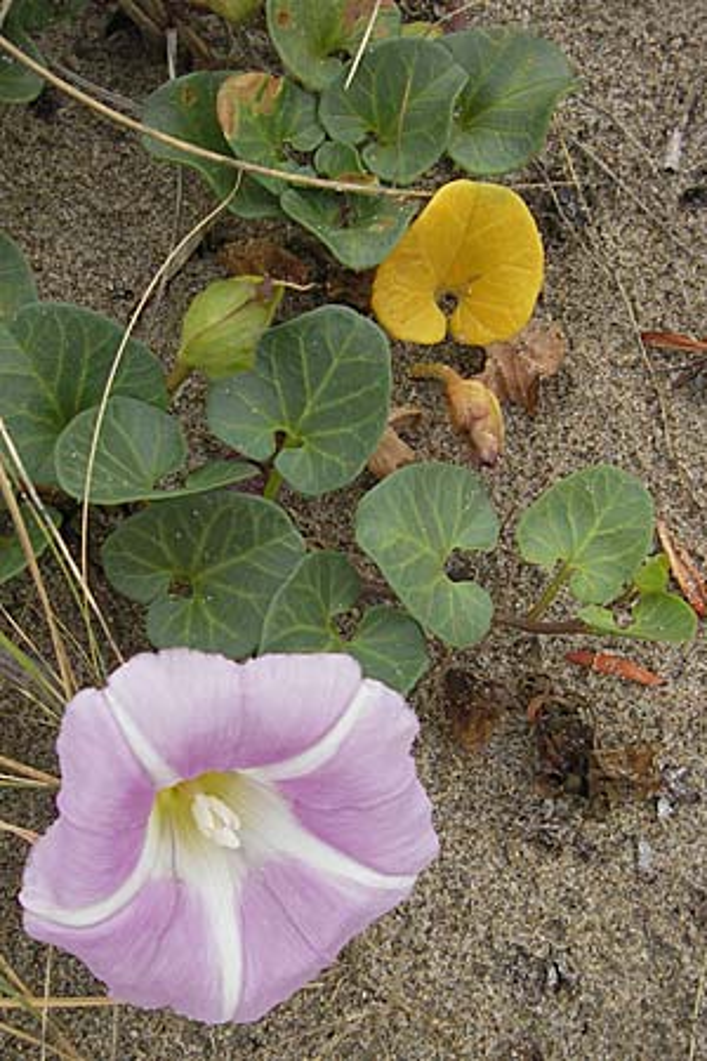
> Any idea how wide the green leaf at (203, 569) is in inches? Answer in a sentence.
The green leaf at (203, 569) has a width of 0.9 inches.
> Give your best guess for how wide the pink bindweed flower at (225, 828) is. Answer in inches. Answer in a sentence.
The pink bindweed flower at (225, 828) is roughly 1.9 inches across.
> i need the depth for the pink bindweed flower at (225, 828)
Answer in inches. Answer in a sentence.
The depth of the pink bindweed flower at (225, 828) is 10.7 inches.
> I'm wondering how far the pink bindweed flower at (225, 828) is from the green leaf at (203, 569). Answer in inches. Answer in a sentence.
The distance of the green leaf at (203, 569) from the pink bindweed flower at (225, 828) is about 1.6 inches.
